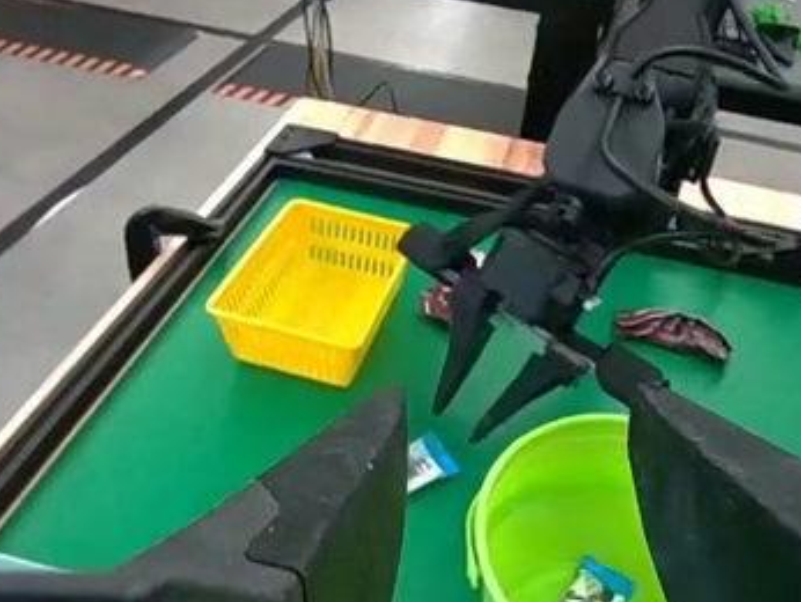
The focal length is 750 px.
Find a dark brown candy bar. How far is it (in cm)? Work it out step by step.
Pixel: (665, 327)
Edges: (617, 316), (729, 344)
Size in the image = √((729 - 617)² + (344 - 316)²) = 115 px
True size ≈ 9.2 cm
Depth = focal length × true size / size in the image = 750 × 9.2 / 115 = 60.0 cm
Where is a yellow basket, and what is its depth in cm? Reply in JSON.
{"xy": [299, 302], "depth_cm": 61.3}
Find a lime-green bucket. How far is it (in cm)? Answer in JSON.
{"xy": [552, 512], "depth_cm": 41.4}
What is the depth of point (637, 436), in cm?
10.3
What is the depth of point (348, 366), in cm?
52.2
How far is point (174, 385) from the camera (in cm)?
52.9
